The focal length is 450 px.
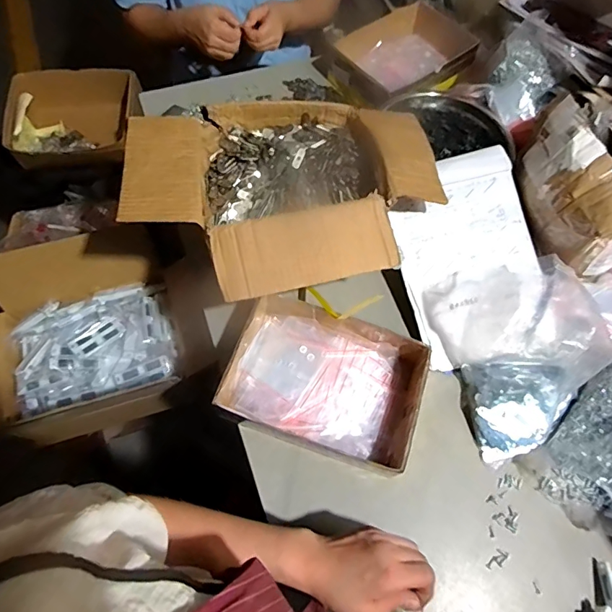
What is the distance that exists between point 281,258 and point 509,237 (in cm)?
38.0

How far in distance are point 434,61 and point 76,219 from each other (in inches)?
33.82

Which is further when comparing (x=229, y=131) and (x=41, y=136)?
(x=41, y=136)

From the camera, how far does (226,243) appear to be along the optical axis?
55.1cm

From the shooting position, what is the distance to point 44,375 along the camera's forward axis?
79.7 cm

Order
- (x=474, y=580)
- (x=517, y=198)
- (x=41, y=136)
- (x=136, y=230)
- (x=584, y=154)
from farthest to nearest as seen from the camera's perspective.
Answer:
(x=41, y=136)
(x=136, y=230)
(x=517, y=198)
(x=584, y=154)
(x=474, y=580)

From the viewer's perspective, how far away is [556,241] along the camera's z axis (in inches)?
26.71

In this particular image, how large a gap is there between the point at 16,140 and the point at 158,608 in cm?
110.1

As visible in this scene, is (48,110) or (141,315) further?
(48,110)

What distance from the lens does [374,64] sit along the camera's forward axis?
0.93 m

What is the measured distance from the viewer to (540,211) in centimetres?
68.2

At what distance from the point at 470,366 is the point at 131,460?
3.066ft

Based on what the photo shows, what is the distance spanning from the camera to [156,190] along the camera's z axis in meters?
0.57

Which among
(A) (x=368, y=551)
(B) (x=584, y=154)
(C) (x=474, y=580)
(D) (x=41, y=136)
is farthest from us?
(D) (x=41, y=136)

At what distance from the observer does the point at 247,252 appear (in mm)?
551

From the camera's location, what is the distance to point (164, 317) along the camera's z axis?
0.86 meters

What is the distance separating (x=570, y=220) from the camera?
25.13 inches

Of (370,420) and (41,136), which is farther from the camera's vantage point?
(41,136)

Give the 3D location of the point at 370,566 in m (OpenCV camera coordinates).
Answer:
(0.063, 0.252, 0.434)

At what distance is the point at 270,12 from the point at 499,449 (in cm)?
86.1

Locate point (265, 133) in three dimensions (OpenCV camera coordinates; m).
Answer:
(-0.064, -0.273, 0.705)

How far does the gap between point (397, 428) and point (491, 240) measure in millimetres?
328

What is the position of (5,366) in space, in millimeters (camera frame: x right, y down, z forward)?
(-536, 107, 797)
